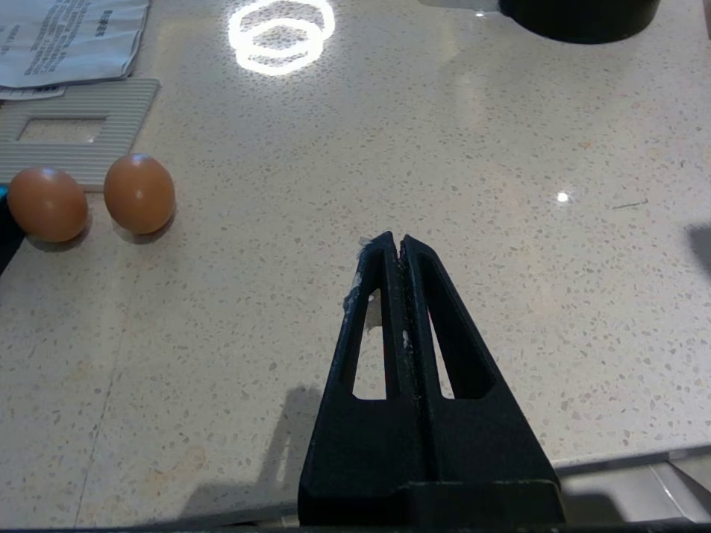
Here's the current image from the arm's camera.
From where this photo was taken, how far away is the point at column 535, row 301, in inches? 11.2 in
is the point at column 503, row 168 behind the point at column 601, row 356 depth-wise yes
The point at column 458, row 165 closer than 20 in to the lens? yes
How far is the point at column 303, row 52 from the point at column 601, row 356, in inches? 13.6 in
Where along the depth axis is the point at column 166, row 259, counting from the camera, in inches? 12.6 in
